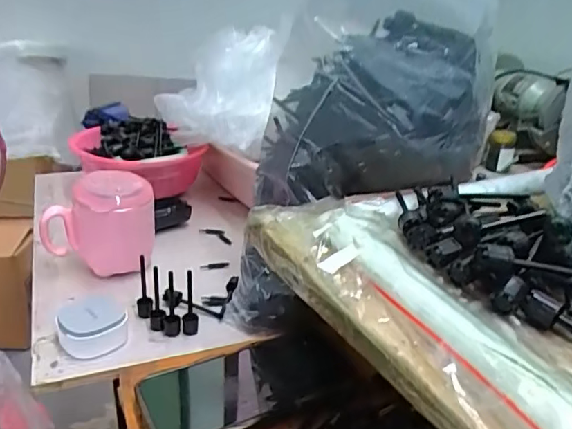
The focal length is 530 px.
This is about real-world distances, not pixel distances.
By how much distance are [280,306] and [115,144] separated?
0.371 m

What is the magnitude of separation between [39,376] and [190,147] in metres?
0.374

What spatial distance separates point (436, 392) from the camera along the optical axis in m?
0.219

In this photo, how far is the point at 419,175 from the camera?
432 millimetres

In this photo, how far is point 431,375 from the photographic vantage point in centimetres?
22.5

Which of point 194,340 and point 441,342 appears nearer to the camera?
point 441,342

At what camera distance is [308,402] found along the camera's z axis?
0.389 meters

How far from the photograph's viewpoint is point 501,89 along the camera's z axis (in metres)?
0.987

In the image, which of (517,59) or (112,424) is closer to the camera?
(517,59)

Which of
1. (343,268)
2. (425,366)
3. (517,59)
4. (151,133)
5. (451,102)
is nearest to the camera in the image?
(425,366)

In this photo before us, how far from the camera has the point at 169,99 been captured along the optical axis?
68.2cm

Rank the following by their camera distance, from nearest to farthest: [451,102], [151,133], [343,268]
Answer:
1. [343,268]
2. [451,102]
3. [151,133]

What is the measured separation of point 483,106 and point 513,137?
526 mm

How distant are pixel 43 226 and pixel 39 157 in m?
1.166

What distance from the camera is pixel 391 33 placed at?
52.8cm

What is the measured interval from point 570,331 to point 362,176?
205mm

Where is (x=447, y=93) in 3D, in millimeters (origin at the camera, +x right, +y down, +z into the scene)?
(128, -95, 415)

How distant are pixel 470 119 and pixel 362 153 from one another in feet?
0.314

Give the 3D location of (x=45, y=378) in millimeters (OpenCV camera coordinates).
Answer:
(-194, 132, 424)

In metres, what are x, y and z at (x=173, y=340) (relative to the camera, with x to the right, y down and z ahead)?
(-0.101, 0.114, 0.475)

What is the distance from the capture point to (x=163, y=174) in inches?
27.51

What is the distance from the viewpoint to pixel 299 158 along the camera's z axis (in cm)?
42.9

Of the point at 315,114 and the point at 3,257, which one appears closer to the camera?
the point at 315,114
